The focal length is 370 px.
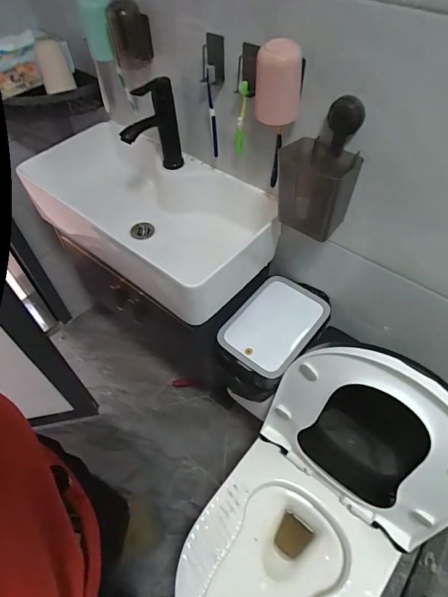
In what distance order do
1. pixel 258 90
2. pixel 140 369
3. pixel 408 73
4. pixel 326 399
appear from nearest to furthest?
1. pixel 408 73
2. pixel 258 90
3. pixel 326 399
4. pixel 140 369

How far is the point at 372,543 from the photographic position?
0.861m

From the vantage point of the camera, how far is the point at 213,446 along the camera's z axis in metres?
1.309

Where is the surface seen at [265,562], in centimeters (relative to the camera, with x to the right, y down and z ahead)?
(10.6, 68.3, 96.2)

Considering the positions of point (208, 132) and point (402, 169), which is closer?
point (402, 169)

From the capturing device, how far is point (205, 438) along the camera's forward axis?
1.329 m

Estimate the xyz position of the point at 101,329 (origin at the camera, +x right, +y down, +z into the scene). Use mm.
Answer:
(-523, 131, 1591)

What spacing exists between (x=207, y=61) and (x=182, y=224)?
0.351 m

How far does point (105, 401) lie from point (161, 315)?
610mm

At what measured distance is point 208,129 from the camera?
2.614ft

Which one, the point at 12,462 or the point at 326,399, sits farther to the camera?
the point at 326,399

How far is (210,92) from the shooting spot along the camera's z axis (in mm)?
705

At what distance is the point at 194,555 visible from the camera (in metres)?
0.853

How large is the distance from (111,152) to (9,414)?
81.9 cm

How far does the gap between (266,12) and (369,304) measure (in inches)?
23.10

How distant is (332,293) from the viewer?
2.915 feet

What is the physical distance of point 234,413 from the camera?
4.549ft

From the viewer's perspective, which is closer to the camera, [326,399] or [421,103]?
[421,103]

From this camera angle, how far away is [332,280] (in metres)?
0.861

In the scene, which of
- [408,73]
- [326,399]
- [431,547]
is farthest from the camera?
[431,547]

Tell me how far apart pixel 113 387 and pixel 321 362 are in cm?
97.5

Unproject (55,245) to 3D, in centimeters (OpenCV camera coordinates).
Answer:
(-56.6, -17.8, 125.3)

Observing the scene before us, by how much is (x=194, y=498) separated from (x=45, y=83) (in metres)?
1.243
